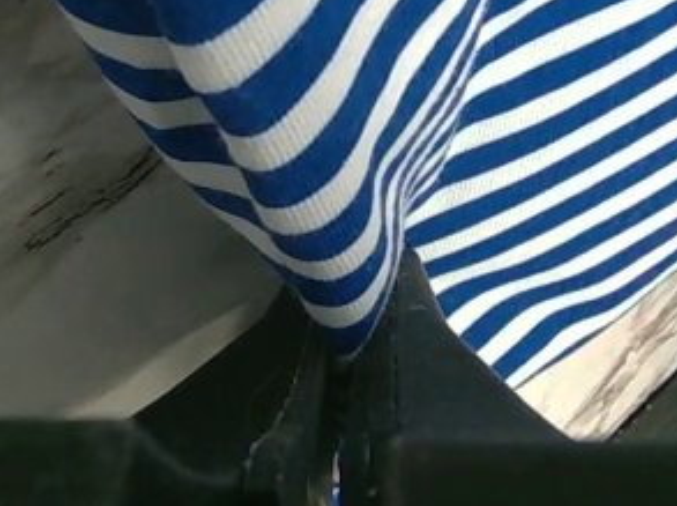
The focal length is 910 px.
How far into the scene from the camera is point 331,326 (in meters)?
0.102

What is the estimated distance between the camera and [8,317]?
11.6 cm

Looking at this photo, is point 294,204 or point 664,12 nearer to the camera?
point 294,204

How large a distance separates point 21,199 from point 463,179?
69mm

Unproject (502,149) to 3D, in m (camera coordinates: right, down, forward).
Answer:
(0.027, -0.017, 0.145)

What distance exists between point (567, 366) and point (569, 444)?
0.273 meters

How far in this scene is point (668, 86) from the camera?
15.8cm

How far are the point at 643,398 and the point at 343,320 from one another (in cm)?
35.2

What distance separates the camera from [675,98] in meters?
0.162

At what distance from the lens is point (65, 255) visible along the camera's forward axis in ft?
0.380

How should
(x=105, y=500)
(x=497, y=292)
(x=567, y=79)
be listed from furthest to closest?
(x=497, y=292) → (x=567, y=79) → (x=105, y=500)

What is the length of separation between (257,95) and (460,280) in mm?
94

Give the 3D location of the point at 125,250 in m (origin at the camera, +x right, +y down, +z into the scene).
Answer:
(-0.028, -0.001, 0.122)

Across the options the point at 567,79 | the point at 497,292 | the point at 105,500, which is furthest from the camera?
the point at 497,292

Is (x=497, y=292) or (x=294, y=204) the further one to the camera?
(x=497, y=292)

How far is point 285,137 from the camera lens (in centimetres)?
8.2

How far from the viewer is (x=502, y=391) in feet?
0.284

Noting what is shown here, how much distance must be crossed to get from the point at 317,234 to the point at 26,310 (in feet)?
0.149

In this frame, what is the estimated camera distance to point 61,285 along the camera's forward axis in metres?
0.118

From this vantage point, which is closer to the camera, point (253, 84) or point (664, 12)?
point (253, 84)

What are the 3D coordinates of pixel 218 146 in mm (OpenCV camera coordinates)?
(-12, -11, 94)

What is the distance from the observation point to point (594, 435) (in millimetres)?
388

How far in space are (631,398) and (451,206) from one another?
28.5 centimetres
